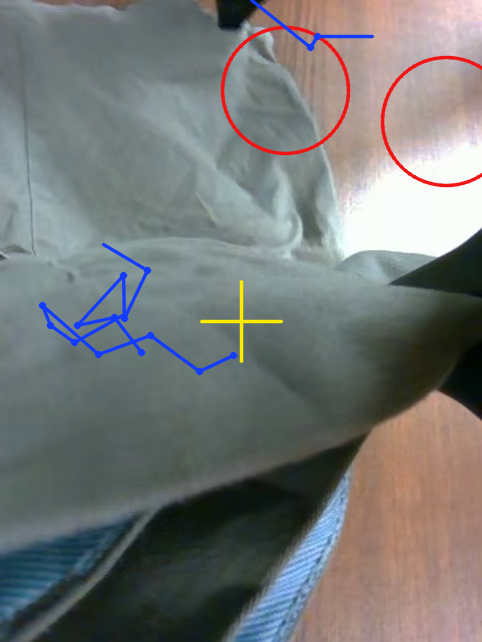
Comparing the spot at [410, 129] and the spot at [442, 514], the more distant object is the spot at [410, 129].
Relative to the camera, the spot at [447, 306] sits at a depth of 6.5 cm.
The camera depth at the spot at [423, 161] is 42.2 cm.
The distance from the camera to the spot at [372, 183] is 39.9 cm.
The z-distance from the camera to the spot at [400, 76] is 45.4 cm.
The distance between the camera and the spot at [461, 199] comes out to 41.7 cm.
